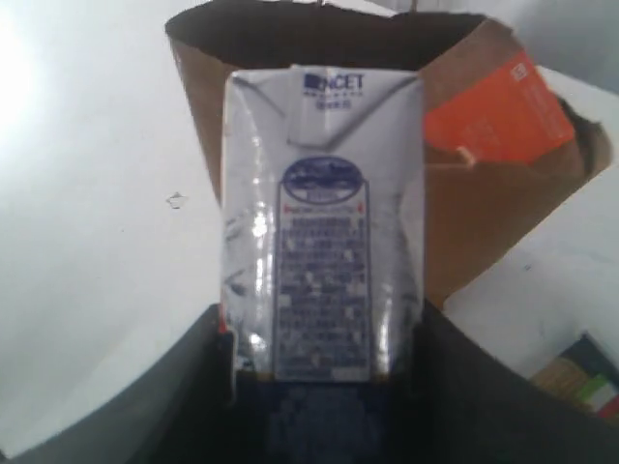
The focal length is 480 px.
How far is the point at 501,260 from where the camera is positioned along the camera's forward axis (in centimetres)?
52.2

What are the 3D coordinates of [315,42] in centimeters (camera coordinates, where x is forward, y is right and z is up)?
(36.9, 0.6, 13.1)

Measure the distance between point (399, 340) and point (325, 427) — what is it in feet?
0.070

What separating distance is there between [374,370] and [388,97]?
2.03 inches

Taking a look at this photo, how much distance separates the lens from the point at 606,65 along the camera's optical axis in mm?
705

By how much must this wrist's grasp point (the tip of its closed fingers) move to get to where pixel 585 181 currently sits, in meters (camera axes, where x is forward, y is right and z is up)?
(0.165, 0.163, 0.052)

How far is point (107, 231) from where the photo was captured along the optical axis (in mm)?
568

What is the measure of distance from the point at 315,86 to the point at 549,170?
24.8cm

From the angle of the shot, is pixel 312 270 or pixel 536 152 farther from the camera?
pixel 536 152

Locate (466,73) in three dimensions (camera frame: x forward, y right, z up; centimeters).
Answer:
(32.5, 10.7, 9.3)

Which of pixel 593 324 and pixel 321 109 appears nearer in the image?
pixel 321 109

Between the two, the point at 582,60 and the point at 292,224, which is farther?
the point at 582,60

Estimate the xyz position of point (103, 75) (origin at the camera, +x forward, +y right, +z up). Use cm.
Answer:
(73.6, -31.4, 20.8)

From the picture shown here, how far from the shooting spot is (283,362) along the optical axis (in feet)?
0.279

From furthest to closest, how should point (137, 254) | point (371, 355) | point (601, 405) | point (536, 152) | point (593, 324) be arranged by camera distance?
point (137, 254) → point (593, 324) → point (601, 405) → point (536, 152) → point (371, 355)

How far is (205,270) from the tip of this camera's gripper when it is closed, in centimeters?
43.0

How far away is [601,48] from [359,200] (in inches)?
30.21

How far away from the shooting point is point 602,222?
541 mm

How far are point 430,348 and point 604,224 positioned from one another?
1.807 ft

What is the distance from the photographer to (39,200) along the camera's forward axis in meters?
0.600

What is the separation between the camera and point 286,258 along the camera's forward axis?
8.9 centimetres

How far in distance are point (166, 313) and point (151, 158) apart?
0.227 metres

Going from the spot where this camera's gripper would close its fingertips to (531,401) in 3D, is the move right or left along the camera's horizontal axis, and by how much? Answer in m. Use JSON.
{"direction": "right", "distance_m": 0.030}

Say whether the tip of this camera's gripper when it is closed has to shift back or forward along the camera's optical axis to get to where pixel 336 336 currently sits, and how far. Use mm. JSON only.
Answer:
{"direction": "back", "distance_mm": 35}

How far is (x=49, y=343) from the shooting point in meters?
0.490

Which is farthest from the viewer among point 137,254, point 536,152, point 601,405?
point 137,254

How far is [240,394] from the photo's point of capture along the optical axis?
0.081 metres
